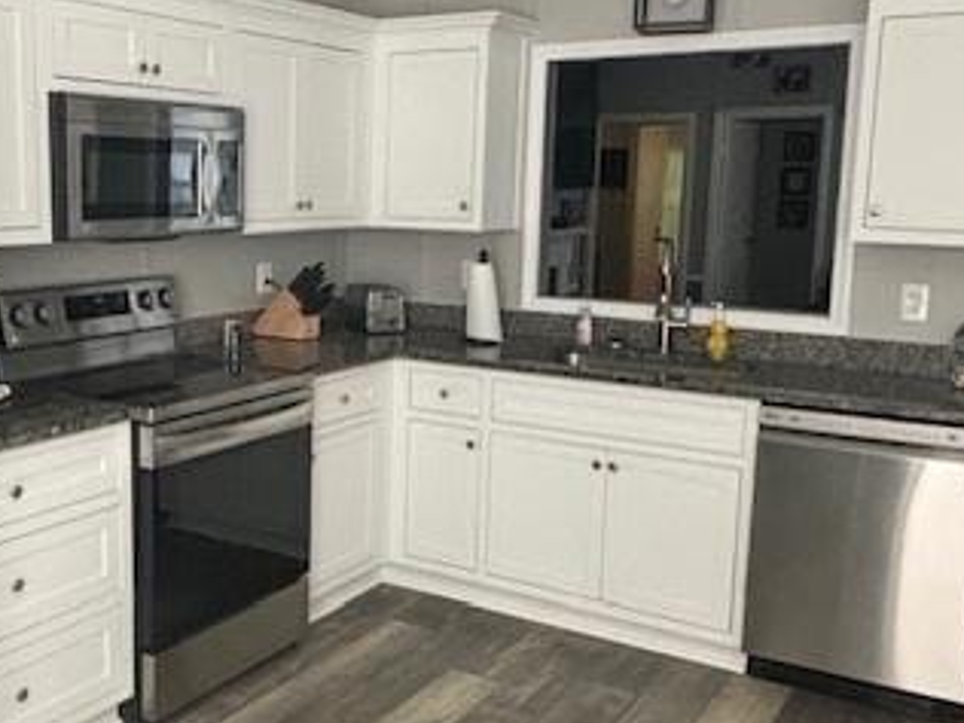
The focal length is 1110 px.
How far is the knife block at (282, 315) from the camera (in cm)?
421.1
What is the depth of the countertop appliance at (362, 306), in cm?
462.5
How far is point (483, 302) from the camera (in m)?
4.38
